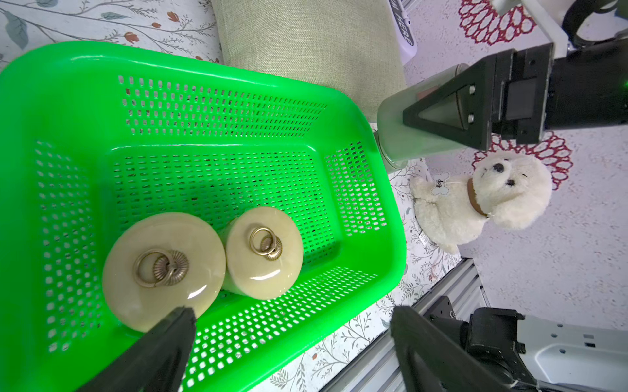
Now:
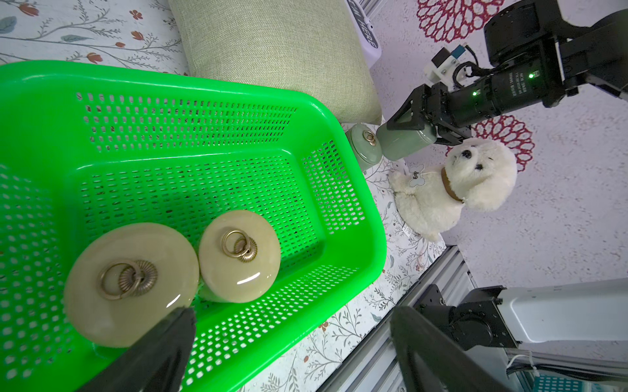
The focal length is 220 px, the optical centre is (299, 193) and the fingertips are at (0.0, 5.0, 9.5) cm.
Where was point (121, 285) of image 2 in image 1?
[155, 273]
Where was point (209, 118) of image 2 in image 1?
[240, 109]
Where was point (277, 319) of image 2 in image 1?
[294, 318]
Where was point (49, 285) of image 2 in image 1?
[84, 262]
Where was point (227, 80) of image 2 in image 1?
[261, 71]
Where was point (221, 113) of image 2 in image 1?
[253, 105]
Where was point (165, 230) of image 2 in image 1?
[197, 222]
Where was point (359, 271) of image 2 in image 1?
[378, 278]
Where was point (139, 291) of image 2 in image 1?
[171, 280]
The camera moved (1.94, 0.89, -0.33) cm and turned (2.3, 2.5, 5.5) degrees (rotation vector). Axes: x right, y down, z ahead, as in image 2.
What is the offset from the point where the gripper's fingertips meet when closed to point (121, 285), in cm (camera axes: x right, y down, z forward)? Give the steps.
In image 1: (155, 273)
Lens distortion: small
Corrected for the turn = (155, 273) rotated by (-2.3, -2.5, -5.5) degrees = (148, 300)
Parallax in x = 148 - 121 = 27 px
Pixels from centre = 148 - 299 = -151 px
Depth = (focal length * move right - pixels from centre * move ahead) / parallax = (220 * 1.94 - (-151) * (-0.33)) / 27 = (426.8 - 49.83) / 27 = 376.97 / 27 = 14.0 cm
Right of the camera: about -11.3 cm
Down from the camera: about 5.5 cm
Offset = (right, down, depth) - fingertips = (-11.3, 5.5, 14.0) - (0.0, 5.0, 9.5) = (-11.3, 0.5, 4.5) cm
If I closed now, would that point be between the fingertips? no
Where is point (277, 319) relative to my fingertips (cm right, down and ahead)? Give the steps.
In image 1: (294, 318)
Lens distortion: small
Corrected for the turn = (294, 318) rotated by (-2.3, -2.5, -5.5) degrees = (297, 330)
Parallax in x = 297 - 277 = 20 px
Pixels from centre = 297 - 299 = -2 px
Depth = (focal length * move right - pixels from centre * move ahead) / parallax = (220 * 1.94 - (-2) * (-0.33)) / 20 = (426.8 - 0.66) / 20 = 426.14 / 20 = 21.3 cm
Right of the camera: about -2.2 cm
Down from the camera: about 11.4 cm
Offset = (right, down, depth) - fingertips = (-2.2, 11.4, 21.3) - (0.0, 5.0, 9.5) = (-2.2, 6.4, 11.8) cm
If I closed now, would that point be between the fingertips? no
